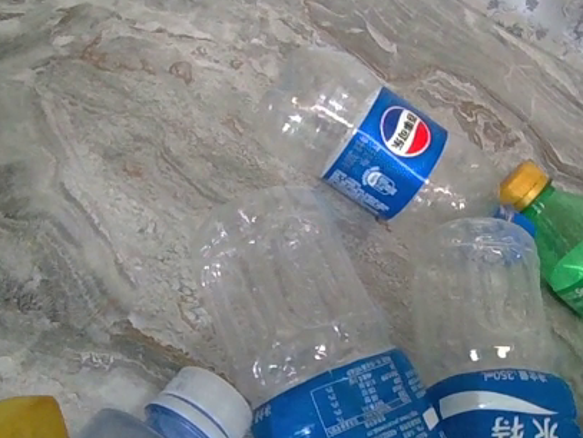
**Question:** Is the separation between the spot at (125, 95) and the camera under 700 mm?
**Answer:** Yes.

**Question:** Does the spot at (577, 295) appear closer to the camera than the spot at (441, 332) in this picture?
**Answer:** No.

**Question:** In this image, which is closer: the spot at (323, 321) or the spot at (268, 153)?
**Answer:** The spot at (323, 321).

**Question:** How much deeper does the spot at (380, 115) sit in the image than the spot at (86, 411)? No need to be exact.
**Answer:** Approximately 52 mm.

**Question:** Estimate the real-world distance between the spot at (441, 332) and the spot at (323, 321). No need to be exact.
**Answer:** Approximately 64 mm.

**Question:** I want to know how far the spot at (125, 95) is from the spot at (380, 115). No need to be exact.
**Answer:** Approximately 131 mm.

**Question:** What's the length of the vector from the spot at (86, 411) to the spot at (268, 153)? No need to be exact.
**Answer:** Approximately 155 mm.

